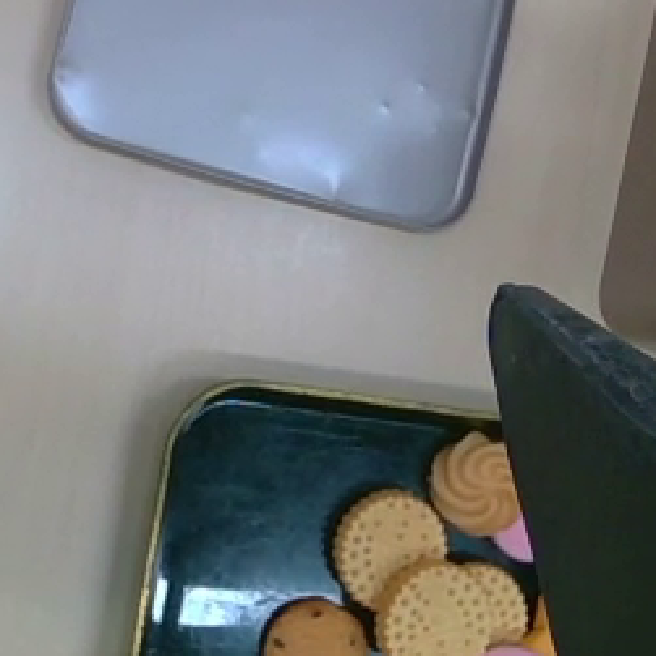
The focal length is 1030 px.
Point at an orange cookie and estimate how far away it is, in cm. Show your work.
Location: (314, 654)
Edge pixels: (262, 653), (367, 653)
Span in the image = 367 - 262 = 105 px
Real span ≈ 4.3 cm
Depth = focal length * real span / span in the image = 1030 * 4.3 / 105 = 42.2 cm
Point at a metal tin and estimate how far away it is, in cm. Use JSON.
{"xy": [286, 27], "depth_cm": 43.2}
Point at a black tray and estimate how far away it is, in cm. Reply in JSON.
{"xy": [262, 466], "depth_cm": 41.3}
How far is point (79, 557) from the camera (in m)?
0.391
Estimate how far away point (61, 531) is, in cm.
39.0
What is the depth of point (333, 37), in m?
0.438
